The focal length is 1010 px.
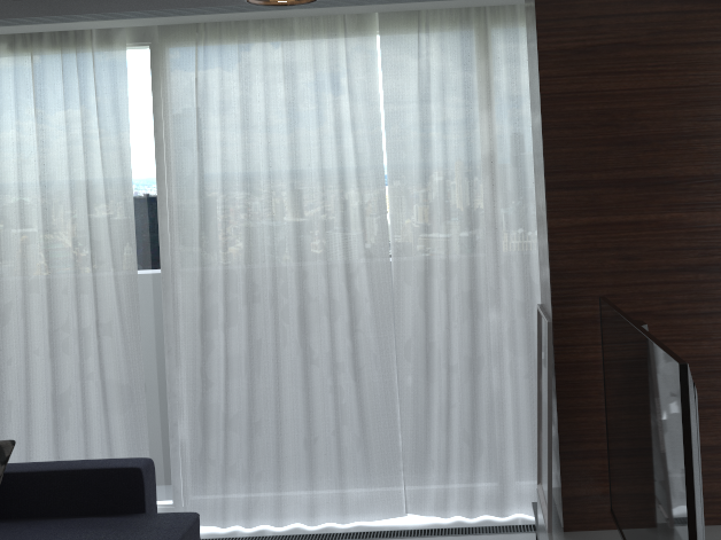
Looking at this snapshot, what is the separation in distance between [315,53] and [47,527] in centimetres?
247

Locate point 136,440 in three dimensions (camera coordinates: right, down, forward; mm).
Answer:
(-1134, 861, 5361)

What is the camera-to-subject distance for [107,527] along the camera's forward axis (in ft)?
14.6

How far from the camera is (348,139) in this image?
5.09m

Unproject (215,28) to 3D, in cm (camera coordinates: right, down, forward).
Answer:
(-74, -123, 512)

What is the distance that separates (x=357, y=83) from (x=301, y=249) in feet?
2.89

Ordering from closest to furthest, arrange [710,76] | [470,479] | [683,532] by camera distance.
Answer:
1. [683,532]
2. [710,76]
3. [470,479]

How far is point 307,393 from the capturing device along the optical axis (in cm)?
515

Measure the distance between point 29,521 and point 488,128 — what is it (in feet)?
9.02

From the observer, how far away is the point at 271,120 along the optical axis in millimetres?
5098

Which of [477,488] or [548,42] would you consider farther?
[477,488]

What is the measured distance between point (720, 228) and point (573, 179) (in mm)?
512

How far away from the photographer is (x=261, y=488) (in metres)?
5.27

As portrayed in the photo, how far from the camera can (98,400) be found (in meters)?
5.39

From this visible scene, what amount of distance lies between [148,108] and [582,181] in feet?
9.10

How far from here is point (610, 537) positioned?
3335 mm

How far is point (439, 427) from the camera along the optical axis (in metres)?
5.16

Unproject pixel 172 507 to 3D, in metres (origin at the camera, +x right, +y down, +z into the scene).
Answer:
(-0.96, 1.21, 5.44)

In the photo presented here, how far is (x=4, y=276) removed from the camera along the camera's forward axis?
5328mm

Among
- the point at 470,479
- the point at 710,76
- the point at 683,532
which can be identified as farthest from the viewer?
the point at 470,479

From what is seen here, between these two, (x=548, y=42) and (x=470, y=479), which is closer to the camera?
(x=548, y=42)

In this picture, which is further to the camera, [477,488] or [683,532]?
[477,488]

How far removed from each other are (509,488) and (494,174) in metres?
1.57
